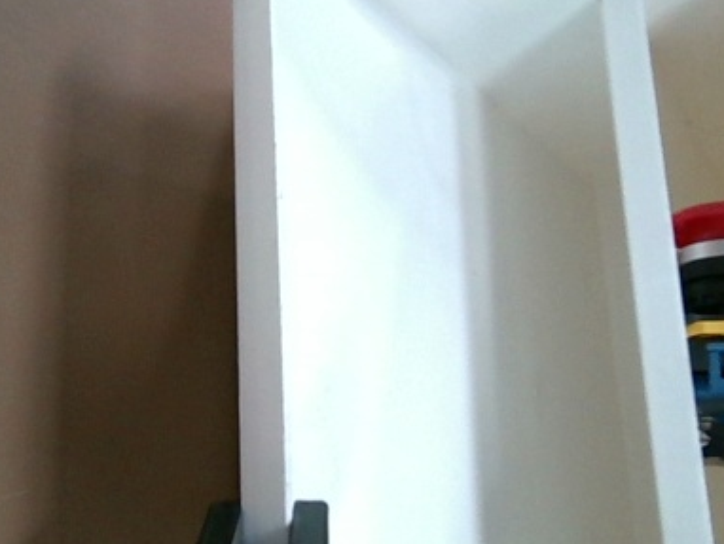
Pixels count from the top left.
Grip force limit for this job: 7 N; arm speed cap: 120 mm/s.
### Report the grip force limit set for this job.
The grip force limit is 7 N.

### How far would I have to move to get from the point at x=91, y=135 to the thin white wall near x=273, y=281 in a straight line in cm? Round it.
Close to 12 cm.

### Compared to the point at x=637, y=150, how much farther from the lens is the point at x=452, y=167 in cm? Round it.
The point at x=452, y=167 is 4 cm farther back.

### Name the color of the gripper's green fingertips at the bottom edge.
The gripper's fingertips are not green; they are black or dark grey.

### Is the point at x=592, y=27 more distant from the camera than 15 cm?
yes

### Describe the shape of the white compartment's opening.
It is a long rectangle.

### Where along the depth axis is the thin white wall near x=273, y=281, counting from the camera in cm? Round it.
It's about 16 cm away.

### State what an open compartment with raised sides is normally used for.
It is normally used for holding or storing things.

